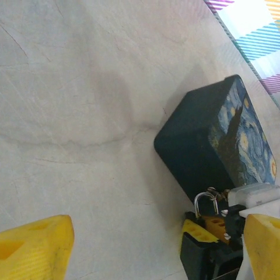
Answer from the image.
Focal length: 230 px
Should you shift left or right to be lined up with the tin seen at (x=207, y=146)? right
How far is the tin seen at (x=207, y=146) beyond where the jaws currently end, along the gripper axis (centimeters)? 12.7 centimeters
